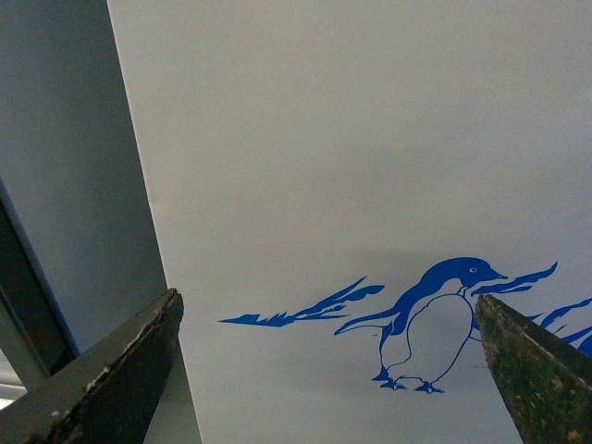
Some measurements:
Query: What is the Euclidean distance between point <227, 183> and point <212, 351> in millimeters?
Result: 147 mm.
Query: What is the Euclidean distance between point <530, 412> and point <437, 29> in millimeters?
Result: 149 mm.
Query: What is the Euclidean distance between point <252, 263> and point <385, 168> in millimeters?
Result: 101 mm.
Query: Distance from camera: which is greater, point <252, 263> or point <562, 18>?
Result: Point <252, 263>.
